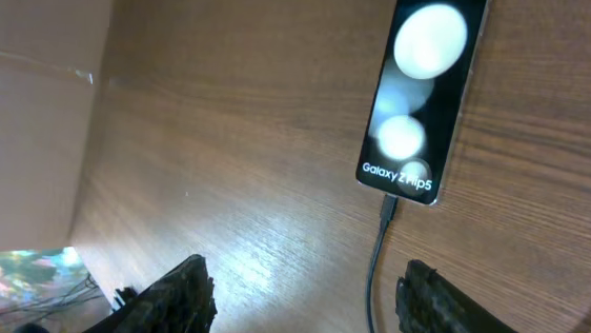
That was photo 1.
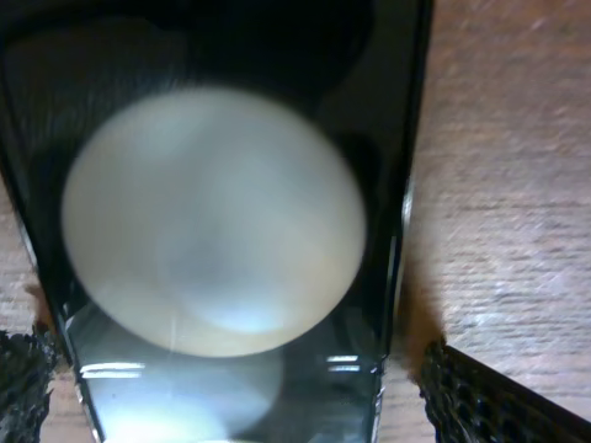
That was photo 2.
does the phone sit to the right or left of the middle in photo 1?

right

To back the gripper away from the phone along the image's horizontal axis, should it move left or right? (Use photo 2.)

right

